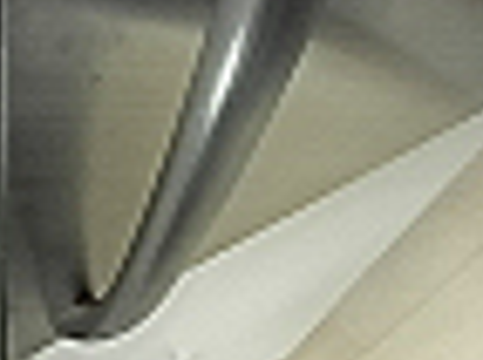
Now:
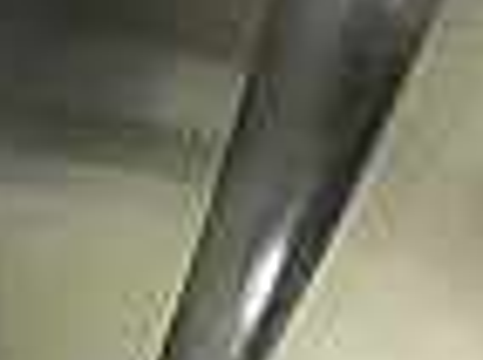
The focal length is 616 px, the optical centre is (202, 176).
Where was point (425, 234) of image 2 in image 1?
out of view
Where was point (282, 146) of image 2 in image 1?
out of view
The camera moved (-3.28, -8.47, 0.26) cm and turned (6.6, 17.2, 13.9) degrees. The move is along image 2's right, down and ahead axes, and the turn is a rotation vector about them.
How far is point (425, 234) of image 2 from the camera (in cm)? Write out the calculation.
Match in image 1: out of view, so can't triangulate
Estimated depth ≈ 87.2 cm
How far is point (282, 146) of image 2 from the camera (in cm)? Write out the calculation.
Match in image 1: out of view, so can't triangulate
Estimated depth ≈ 15.3 cm
